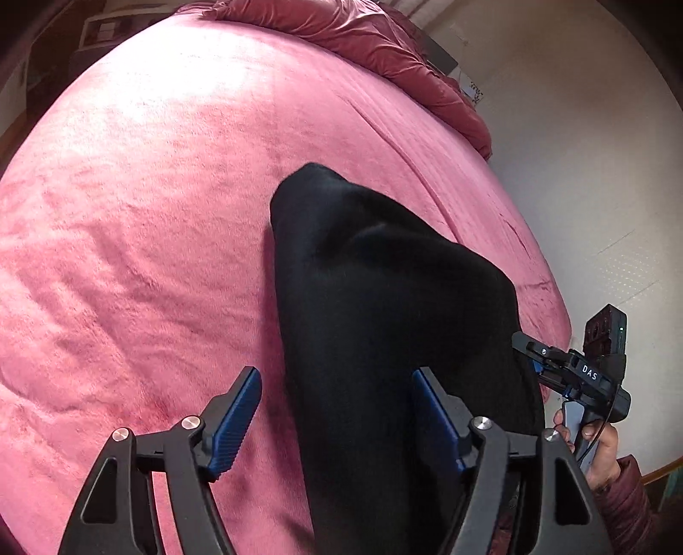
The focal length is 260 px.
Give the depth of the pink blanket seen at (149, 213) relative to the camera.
12.1 cm
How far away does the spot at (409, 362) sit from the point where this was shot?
13.3 cm
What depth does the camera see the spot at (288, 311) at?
12.6 cm
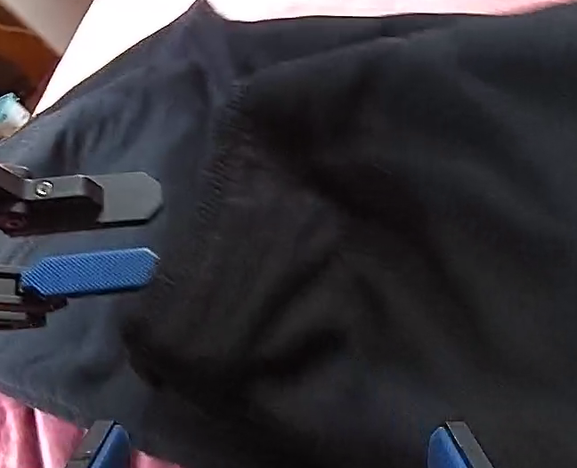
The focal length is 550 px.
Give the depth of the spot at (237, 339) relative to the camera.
18.7 cm
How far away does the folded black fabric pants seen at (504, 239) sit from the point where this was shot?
16.7 cm
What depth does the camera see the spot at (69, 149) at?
29.3 cm
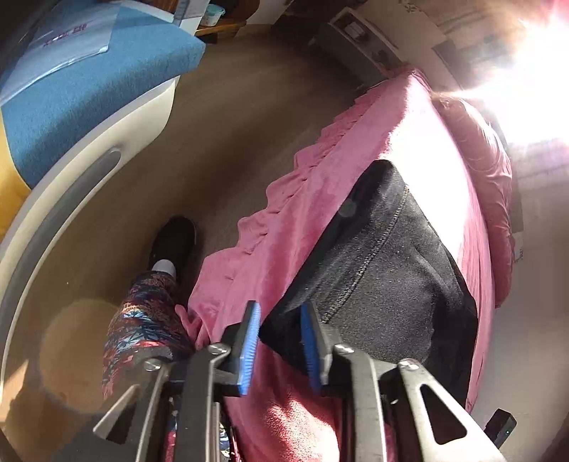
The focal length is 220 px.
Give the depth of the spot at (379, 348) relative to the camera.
13.9 cm
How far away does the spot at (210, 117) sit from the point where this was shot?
58.1 cm
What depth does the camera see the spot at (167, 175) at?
49.9 cm
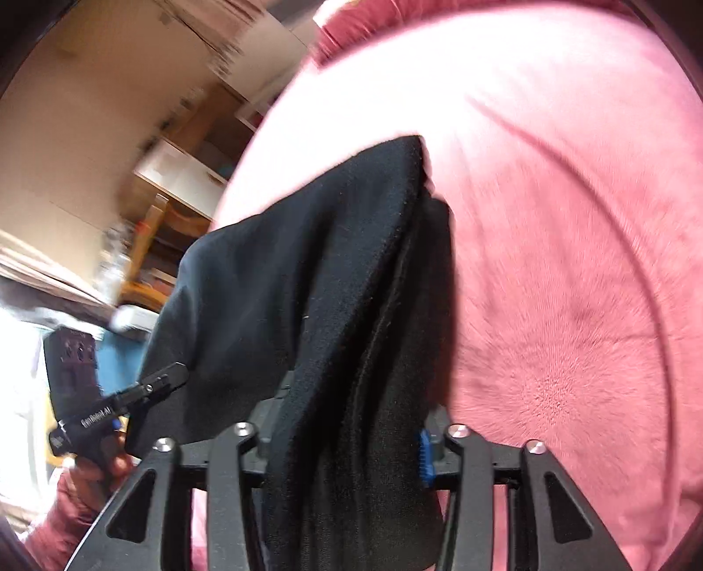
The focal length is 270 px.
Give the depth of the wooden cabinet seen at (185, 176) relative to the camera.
108.0 cm
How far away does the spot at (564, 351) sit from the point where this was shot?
8.0 cm
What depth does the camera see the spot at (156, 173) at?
94.5 cm
